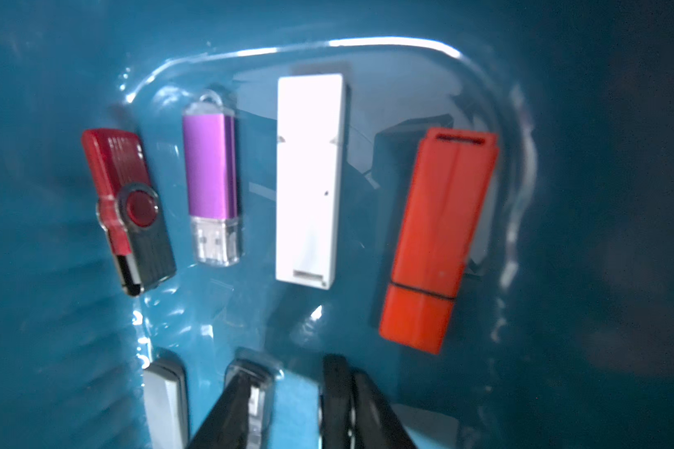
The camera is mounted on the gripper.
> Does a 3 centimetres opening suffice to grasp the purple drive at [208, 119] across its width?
yes
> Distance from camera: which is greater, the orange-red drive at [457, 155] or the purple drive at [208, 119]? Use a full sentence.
Between the orange-red drive at [457, 155] and the purple drive at [208, 119], the object deeper in the scene is the purple drive.
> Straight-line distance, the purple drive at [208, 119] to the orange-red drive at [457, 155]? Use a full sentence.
The 3D distance between the purple drive at [208, 119] and the orange-red drive at [457, 155] comes to 7.5 centimetres.
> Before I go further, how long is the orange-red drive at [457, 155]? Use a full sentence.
The object referred to as the orange-red drive at [457, 155] is roughly 5.8 centimetres long.
